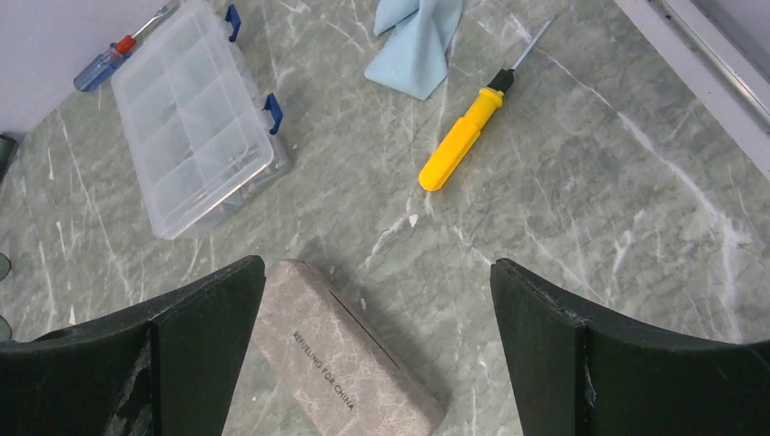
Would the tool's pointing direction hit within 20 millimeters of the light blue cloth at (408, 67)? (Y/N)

N

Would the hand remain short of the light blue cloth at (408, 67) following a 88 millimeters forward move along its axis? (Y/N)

Y

